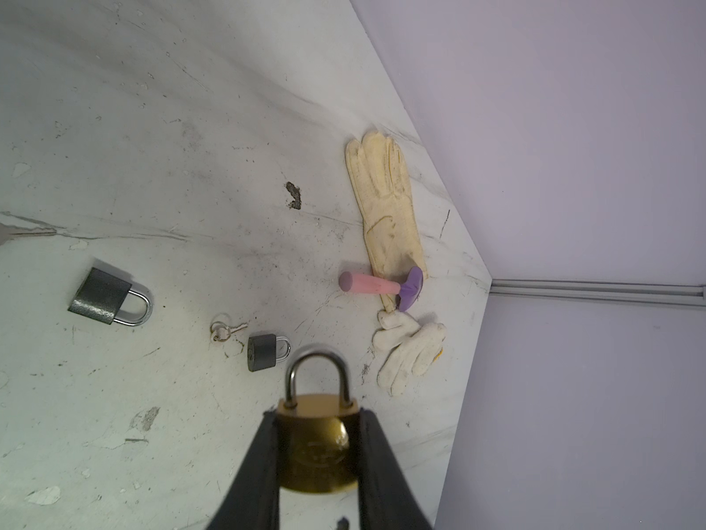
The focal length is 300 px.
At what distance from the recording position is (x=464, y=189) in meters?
0.634

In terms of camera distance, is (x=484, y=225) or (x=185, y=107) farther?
(x=484, y=225)

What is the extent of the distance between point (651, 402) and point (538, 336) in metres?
0.190

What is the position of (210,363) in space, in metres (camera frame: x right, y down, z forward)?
(-0.136, 0.087, 0.270)

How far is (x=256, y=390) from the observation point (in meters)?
0.307

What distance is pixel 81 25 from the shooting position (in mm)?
198

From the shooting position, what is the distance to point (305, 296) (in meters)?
0.355

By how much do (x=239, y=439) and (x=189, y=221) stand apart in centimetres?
20.8

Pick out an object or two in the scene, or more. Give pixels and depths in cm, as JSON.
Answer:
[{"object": "brass padlock", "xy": [317, 452], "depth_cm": 7.6}]

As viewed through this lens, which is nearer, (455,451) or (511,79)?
(511,79)

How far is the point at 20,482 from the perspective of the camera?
0.176 metres

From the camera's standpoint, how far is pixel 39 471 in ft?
0.599

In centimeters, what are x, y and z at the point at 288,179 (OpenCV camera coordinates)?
(-7.6, -9.2, 33.7)

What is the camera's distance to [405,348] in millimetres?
495

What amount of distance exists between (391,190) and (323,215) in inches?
5.53

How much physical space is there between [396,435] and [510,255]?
0.476m

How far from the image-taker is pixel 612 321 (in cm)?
68.0

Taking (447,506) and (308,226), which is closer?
(308,226)
